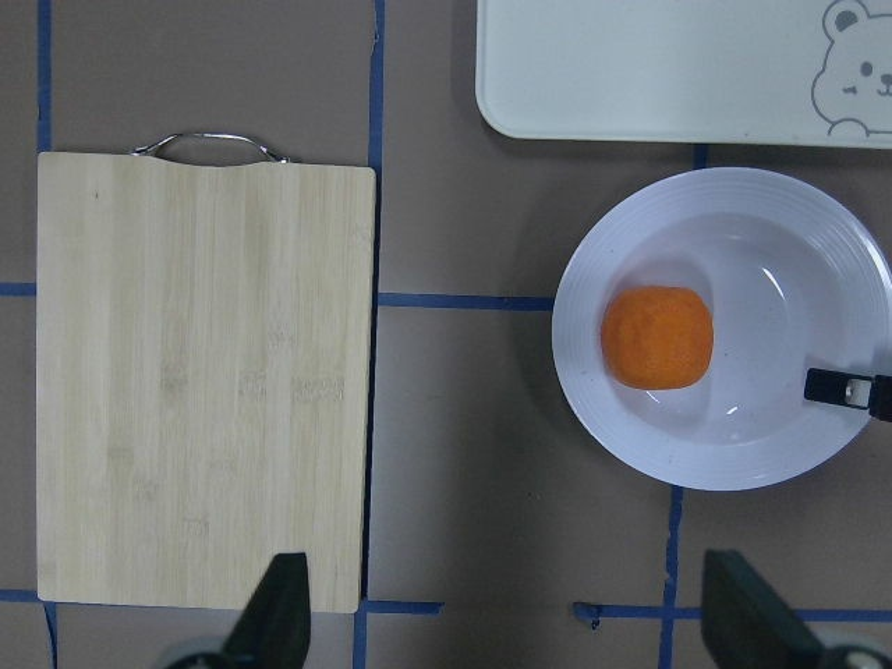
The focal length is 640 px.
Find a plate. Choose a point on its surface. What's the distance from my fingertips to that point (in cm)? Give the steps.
Where the fingertips would meet: at (499, 568), depth ≈ 16.0 cm
Plate: at (779, 279), depth ≈ 48.0 cm
Forward = object depth − fingertip depth = 48.0 − 16.0 = 32.0 cm
Right of the fingertips ≈ 23.2 cm
Down from the fingertips ≈ -9.9 cm
Straight-line distance = √(forward² + right² + down²) = √(32.0² + 23.2² + (-9.9)²) = 40.7 cm
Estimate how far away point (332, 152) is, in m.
0.47
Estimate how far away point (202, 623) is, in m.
0.49
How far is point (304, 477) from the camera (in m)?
0.47
